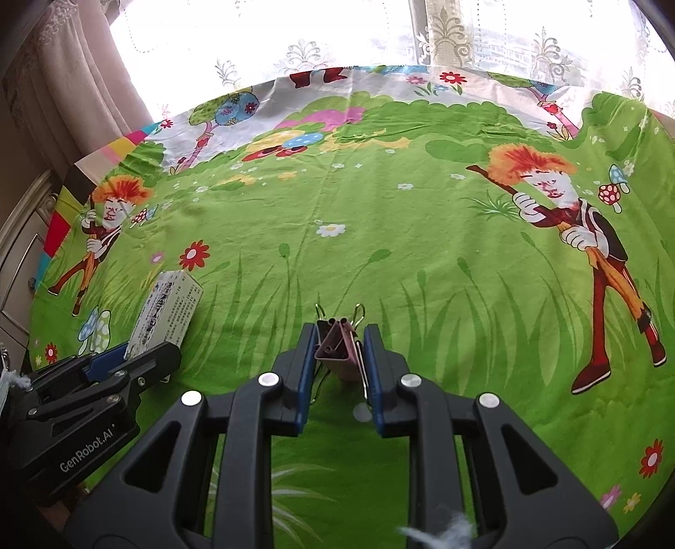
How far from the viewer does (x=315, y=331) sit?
11.1 cm

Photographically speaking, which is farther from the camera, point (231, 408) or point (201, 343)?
point (201, 343)

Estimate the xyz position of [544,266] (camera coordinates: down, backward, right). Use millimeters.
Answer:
(3, -133, 134)

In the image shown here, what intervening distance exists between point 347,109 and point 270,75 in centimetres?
22.3

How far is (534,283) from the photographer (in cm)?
12.8

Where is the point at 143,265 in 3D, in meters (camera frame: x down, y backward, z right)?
(0.004, -0.216, -0.209)

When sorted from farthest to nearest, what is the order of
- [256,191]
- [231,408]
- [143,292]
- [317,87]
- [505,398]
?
[317,87] > [256,191] > [143,292] > [505,398] > [231,408]

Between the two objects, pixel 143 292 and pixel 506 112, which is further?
pixel 506 112

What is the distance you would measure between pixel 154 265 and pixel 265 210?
0.430ft

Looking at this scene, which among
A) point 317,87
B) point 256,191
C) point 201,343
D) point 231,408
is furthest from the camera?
point 317,87

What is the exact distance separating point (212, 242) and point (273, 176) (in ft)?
0.324

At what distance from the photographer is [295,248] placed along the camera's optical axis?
18.4 centimetres

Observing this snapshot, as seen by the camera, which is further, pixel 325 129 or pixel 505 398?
pixel 325 129

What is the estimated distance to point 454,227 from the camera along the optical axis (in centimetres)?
16.9

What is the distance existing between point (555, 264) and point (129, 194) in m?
0.567

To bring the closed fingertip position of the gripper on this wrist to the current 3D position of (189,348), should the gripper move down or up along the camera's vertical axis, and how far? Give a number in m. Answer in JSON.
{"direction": "down", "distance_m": 0.022}

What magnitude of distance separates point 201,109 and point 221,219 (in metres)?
0.399

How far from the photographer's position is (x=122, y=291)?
197mm

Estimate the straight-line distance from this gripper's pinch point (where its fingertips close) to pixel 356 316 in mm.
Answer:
15

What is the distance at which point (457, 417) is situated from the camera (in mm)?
64

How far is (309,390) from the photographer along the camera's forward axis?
0.082 m

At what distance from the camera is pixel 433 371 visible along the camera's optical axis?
0.114m

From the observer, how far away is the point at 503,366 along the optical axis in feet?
0.346

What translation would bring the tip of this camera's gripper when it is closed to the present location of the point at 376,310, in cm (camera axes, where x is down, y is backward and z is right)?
(-1.0, -1.2, 1.8)

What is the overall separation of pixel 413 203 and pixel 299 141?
19.6 centimetres

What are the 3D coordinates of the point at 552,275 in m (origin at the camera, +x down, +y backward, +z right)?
(0.009, -0.127, 0.137)

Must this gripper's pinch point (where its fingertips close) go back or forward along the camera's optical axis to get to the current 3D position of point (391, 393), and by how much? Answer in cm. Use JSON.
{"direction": "back", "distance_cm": 5.4}
